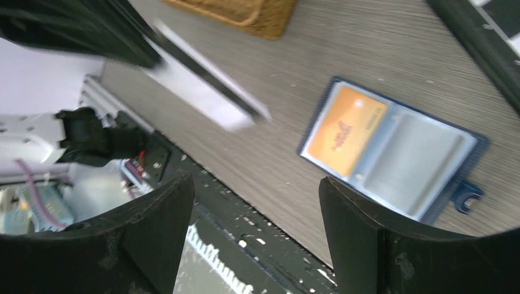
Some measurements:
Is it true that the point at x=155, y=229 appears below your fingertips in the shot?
yes
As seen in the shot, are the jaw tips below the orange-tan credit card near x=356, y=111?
yes
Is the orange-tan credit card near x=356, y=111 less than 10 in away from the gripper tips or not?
yes
